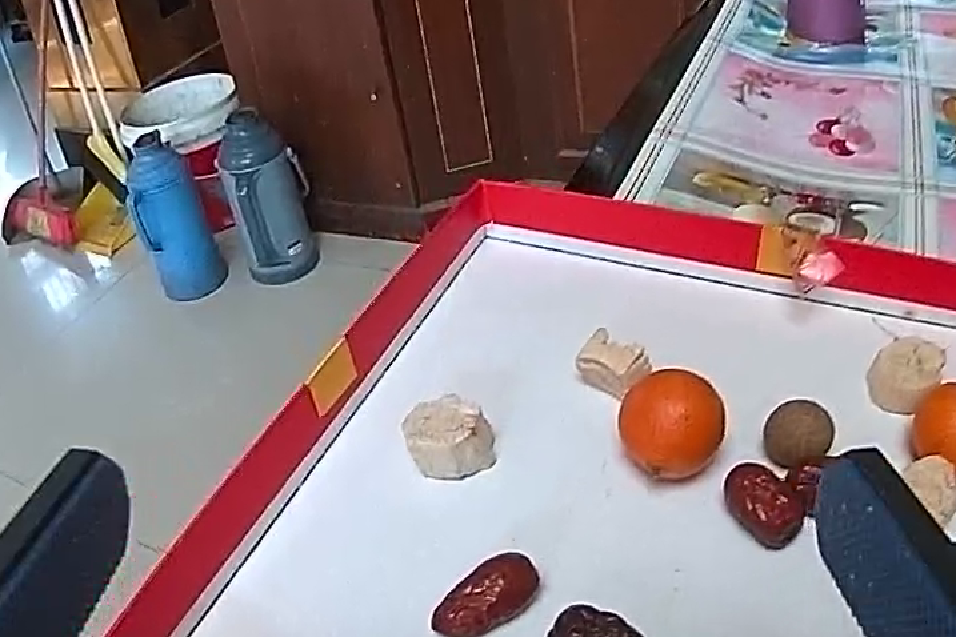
If the redder date at (495, 589) tows the orange at (674, 420) behind it, which way is the pair heading in the image, right or left?

Left.

Starting at the redder date at (495, 589) in the picture, which direction, left or right, leads horizontally to the orange at (674, 420)?

Right.

Which is nearer to bumping into the bottom border of the picture: the orange at (674, 420) or the redder date at (495, 589)?

The redder date.

